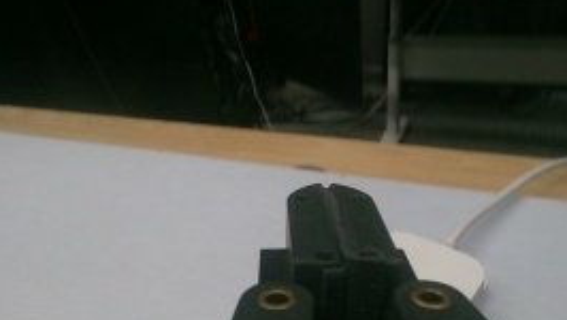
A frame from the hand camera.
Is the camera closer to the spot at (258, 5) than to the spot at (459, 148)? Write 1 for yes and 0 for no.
0
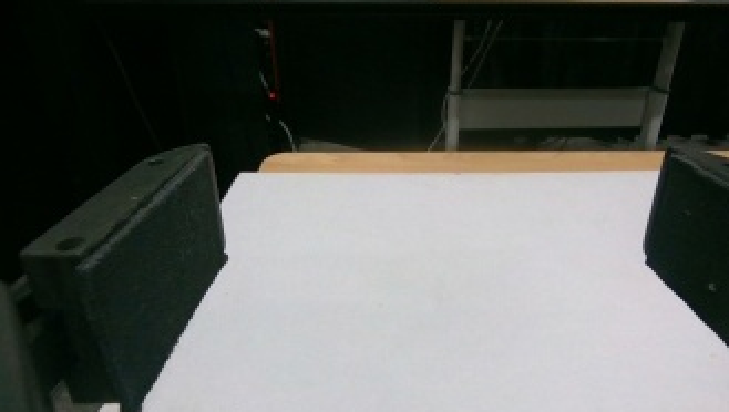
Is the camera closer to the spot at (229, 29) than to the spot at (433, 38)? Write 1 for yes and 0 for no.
1
